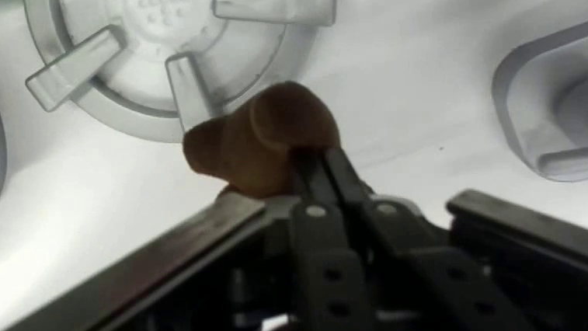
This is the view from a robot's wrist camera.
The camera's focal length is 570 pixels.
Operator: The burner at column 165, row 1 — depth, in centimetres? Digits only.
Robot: 23.9
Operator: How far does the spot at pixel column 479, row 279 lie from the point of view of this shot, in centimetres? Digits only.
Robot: 10.2
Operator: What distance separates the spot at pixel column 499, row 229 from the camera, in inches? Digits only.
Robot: 4.9
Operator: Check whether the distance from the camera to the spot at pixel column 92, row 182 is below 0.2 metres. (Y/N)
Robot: N
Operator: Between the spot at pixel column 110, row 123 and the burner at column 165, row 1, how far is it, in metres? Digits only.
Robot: 0.065
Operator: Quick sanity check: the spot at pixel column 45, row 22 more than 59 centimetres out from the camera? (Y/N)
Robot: N
